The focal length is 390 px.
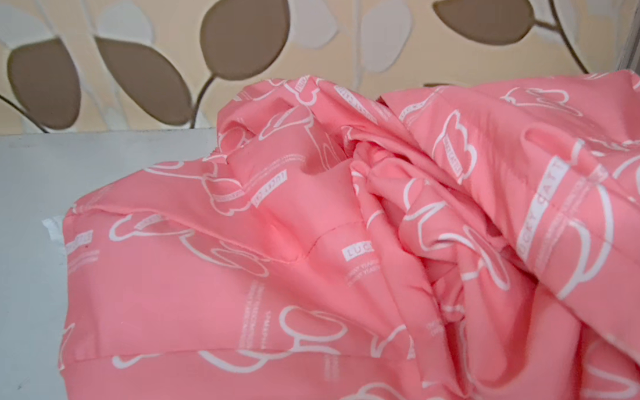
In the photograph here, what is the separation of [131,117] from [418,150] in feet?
1.346

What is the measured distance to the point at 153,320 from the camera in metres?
0.171

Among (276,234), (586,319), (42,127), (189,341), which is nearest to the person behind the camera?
(586,319)

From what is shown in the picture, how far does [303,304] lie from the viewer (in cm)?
16.7

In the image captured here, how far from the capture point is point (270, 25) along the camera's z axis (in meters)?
0.436

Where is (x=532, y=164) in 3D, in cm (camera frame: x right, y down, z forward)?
(8.0, -1.3, 13.5)

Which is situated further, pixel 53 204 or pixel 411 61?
pixel 411 61

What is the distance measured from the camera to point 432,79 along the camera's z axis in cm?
43.5

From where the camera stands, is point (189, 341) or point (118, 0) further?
point (118, 0)

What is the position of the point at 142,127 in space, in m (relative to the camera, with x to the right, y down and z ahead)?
(-0.192, -0.074, 0.514)

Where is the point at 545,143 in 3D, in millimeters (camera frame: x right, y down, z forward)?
(89, -21, 141)

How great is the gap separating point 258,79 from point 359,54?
114 millimetres

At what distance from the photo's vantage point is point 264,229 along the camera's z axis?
20.5 centimetres

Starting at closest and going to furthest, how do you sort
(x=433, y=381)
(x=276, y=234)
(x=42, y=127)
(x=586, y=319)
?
(x=586, y=319) < (x=433, y=381) < (x=276, y=234) < (x=42, y=127)

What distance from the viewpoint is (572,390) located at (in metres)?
0.104

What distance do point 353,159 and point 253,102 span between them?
98 millimetres

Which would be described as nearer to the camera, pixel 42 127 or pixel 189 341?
pixel 189 341

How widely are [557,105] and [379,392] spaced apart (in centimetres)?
16.0

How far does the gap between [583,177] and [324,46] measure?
35.7 cm

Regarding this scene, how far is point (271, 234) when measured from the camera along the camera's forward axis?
0.664 ft

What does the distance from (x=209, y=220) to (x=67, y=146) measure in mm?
338

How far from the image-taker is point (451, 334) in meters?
0.148

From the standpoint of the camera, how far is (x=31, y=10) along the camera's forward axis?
0.468 metres
